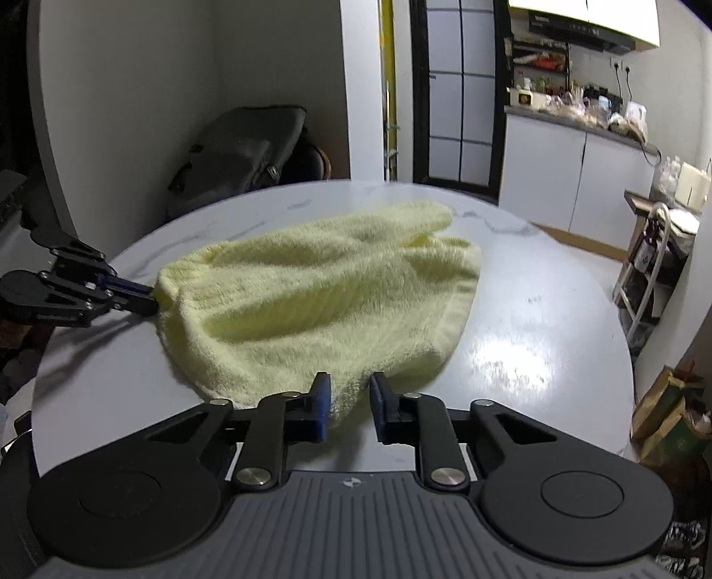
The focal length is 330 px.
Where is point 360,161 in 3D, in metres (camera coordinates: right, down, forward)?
(0.022, -0.414, 0.908)

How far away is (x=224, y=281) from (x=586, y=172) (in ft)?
6.509

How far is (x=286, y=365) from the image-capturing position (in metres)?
0.195

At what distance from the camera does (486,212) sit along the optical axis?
0.395 metres

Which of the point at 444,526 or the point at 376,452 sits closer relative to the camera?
the point at 444,526

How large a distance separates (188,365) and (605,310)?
336mm

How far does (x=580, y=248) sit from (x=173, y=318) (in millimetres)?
2166

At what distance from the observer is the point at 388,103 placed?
6.957ft

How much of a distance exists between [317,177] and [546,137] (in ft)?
4.877

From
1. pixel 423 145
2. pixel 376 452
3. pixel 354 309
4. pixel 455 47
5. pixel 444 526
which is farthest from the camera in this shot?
pixel 423 145

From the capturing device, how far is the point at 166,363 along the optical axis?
0.678 feet

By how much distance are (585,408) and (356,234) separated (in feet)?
0.754

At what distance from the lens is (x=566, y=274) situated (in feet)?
0.905

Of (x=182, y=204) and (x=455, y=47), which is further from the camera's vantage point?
(x=455, y=47)

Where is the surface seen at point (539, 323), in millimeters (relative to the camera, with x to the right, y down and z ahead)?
(143, 16, 225)

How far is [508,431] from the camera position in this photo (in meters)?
0.076

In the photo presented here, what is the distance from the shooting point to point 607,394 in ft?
0.540

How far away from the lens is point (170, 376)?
0.648ft

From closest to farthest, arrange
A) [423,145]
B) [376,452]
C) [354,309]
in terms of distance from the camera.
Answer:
[376,452], [354,309], [423,145]

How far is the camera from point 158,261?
0.331 meters

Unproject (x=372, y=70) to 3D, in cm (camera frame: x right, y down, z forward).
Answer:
(5.9, -70.1, 81.7)

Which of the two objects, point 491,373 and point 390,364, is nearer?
point 390,364

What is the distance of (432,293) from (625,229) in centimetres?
205.0
